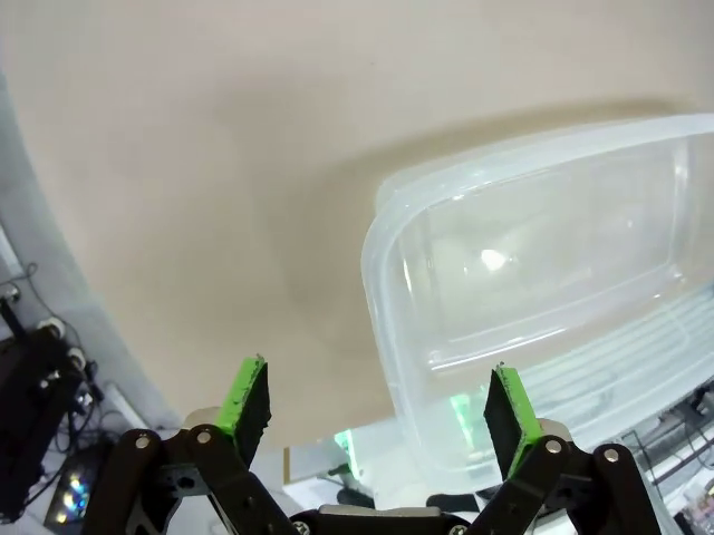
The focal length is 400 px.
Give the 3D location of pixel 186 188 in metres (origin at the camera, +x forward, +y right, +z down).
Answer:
(0.230, -0.105, -0.052)

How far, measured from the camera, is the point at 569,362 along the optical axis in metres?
0.330

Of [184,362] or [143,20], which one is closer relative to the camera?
[143,20]

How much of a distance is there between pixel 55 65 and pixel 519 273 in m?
0.355

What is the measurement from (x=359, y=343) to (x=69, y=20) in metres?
0.305

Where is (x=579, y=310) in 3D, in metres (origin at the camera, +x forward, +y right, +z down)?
(0.308, 0.189, 0.031)

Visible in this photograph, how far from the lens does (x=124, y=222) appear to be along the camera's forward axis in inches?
9.19

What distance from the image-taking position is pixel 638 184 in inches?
10.30

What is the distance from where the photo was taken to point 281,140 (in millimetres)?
226

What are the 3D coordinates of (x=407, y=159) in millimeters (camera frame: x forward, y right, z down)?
(239, 31, -69)

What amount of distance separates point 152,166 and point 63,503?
1987 millimetres

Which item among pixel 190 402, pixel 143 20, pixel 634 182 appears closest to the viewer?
pixel 143 20

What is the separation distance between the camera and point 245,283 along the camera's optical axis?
26.3cm

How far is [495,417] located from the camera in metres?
0.125

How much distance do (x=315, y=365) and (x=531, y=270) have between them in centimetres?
17.8

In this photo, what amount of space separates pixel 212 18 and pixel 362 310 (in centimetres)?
21.3

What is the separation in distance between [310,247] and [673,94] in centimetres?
31.2

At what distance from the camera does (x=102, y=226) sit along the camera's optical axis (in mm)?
232

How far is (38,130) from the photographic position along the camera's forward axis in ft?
0.642

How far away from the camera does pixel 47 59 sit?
0.580 ft

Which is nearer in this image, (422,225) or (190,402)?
(422,225)

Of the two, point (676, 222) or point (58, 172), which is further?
point (676, 222)

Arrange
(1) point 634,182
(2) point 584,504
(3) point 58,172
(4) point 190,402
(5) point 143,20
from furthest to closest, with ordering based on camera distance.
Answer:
(4) point 190,402
(1) point 634,182
(3) point 58,172
(5) point 143,20
(2) point 584,504
